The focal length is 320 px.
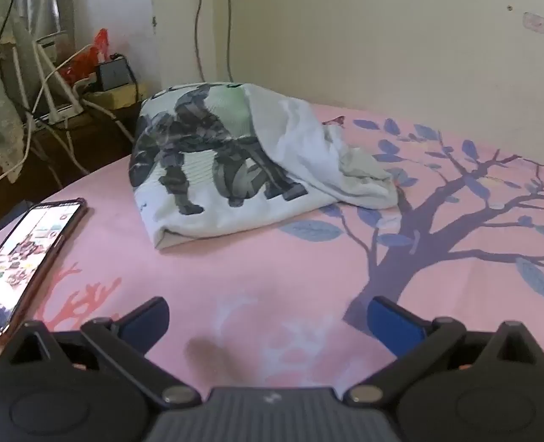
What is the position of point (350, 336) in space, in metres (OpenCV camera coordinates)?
(0.045, 0.065, 0.168)

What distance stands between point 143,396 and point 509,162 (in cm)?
48.6

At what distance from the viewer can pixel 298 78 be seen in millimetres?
523

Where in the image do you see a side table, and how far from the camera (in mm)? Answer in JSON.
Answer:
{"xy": [65, 138], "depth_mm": 462}

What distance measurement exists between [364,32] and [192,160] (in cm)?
34.3

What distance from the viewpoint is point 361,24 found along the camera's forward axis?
1.317ft

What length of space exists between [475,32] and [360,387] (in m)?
0.46

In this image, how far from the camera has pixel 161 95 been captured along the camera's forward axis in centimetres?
31.6

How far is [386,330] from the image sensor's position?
0.12m

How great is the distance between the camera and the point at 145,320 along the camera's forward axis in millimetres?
112

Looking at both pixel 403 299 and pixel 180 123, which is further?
pixel 180 123

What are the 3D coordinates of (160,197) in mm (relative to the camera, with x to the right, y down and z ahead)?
(-85, -19, 234)

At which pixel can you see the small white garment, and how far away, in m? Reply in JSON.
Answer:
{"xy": [230, 172], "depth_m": 0.261}

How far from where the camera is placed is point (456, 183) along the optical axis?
307mm

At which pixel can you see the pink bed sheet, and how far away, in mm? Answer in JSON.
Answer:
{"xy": [222, 274], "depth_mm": 213}

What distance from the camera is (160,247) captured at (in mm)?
229

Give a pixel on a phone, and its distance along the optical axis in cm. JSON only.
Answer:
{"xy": [20, 264], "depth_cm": 20.7}

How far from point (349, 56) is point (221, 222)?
0.37 metres

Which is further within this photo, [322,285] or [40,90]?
[40,90]

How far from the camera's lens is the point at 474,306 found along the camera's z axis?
0.17 m

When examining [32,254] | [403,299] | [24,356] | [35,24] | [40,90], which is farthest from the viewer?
[35,24]
